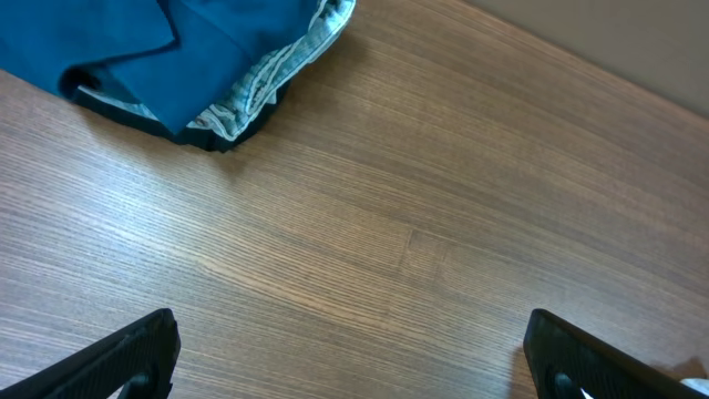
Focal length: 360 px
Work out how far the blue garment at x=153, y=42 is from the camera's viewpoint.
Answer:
about 219 millimetres
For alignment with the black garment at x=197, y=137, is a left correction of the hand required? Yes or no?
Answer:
yes
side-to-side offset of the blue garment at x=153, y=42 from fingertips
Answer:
left 124 millimetres
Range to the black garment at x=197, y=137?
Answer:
about 289 millimetres
